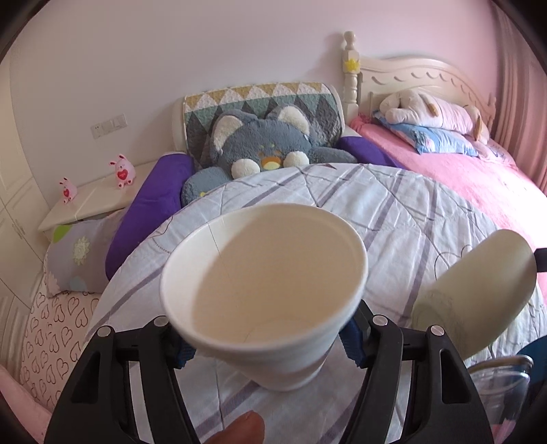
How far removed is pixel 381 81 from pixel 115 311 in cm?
133.1

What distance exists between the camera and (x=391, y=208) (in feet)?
0.727

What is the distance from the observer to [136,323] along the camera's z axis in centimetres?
13.4

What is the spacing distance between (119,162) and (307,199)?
0.989m

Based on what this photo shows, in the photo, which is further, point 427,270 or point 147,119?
point 147,119

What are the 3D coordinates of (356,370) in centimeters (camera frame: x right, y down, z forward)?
(5.7, 9.5, 10.4)

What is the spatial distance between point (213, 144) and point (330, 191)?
1.996ft

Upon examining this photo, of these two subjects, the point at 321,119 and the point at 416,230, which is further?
the point at 321,119

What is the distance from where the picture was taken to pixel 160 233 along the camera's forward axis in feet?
0.712

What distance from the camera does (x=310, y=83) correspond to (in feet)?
2.678

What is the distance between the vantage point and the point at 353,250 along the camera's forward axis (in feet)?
0.246

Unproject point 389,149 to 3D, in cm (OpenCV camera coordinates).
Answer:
(50.0, -31.0, 72.7)

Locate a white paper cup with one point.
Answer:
[263,294]

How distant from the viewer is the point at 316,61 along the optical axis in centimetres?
79.8

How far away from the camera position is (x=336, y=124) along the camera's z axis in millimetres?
813

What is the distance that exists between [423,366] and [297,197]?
8.42 inches

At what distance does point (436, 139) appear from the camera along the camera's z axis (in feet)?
2.359
